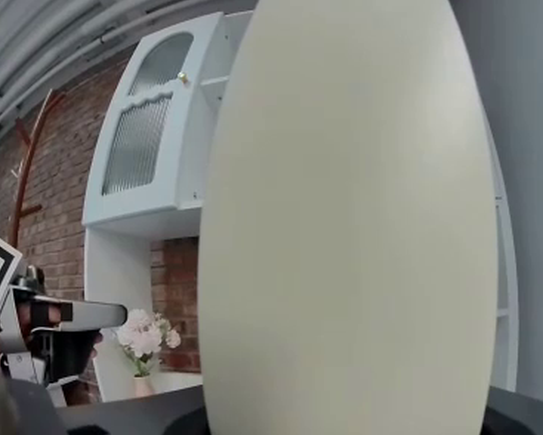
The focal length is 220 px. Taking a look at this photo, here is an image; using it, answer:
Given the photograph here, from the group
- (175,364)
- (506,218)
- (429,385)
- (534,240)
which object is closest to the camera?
(429,385)

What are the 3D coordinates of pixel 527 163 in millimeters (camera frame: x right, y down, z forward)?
(769, -233, 415)

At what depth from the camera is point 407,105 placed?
5.6 centimetres

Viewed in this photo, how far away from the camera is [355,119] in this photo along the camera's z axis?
0.06 meters

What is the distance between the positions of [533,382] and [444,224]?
2.973 ft

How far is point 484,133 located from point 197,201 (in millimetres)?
471

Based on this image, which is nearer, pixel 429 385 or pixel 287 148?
pixel 429 385

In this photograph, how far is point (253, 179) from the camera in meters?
0.07

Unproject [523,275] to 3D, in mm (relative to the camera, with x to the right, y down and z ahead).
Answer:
(781, 149, 397)

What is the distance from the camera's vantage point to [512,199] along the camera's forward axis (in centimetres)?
47.6

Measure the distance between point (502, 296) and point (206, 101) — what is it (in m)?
0.85

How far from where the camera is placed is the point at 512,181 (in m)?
0.48

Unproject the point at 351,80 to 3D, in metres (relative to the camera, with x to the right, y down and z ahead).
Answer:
(0.022, -0.044, 0.065)

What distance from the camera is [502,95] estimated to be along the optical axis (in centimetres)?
50.7

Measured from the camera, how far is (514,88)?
1.481ft

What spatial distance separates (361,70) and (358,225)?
52mm

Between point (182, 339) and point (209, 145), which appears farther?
point (182, 339)

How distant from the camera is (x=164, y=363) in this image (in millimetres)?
724

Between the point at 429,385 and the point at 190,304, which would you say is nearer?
the point at 429,385

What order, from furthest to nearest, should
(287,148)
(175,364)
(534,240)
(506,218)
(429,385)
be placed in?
(175,364)
(534,240)
(506,218)
(287,148)
(429,385)

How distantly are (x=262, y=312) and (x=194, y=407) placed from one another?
5.5 centimetres

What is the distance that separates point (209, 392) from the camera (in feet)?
0.20

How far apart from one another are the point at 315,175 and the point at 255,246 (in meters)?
0.03
